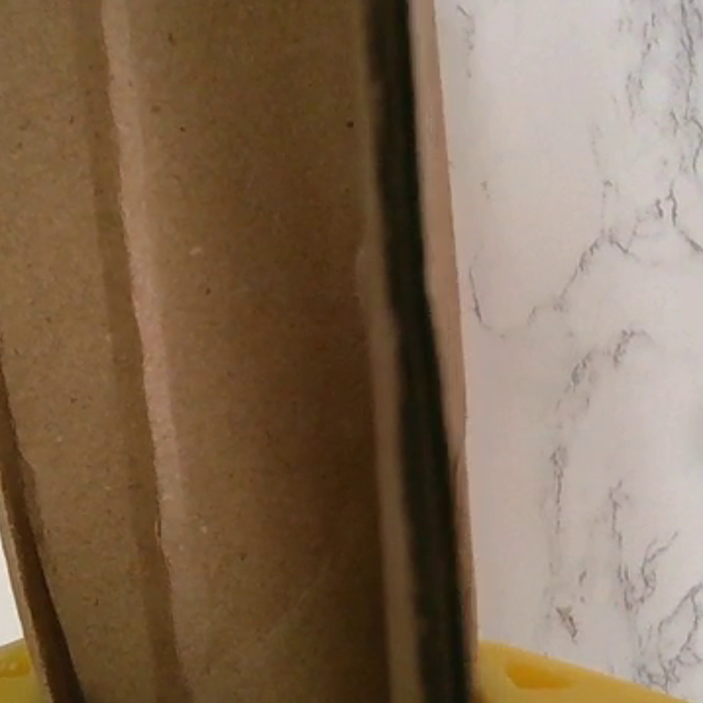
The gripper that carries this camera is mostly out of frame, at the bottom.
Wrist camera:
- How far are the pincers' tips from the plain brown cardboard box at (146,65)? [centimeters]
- It measures 6.9 cm.
